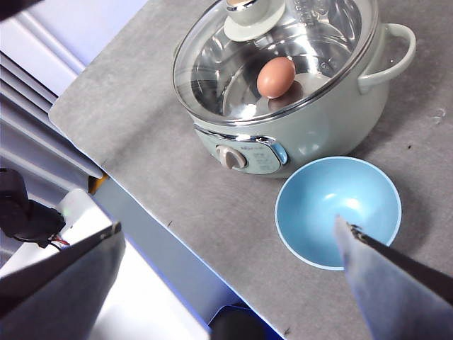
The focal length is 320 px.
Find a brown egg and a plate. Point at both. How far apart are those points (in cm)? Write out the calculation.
Brown egg: pixel (276, 77), depth ≈ 39.3 cm
Plate: pixel (311, 205), depth ≈ 37.3 cm
Gap in the image plane ≈ 16.0 cm
Depth gap = 39.3 - 37.3 = 2.0 cm
Total distance = √(gap in the image plane² + depth gap²) = √(16.0² + 2.0²) = 16.1 cm
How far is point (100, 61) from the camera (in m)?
0.807
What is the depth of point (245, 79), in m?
0.461
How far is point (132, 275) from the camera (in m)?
0.451
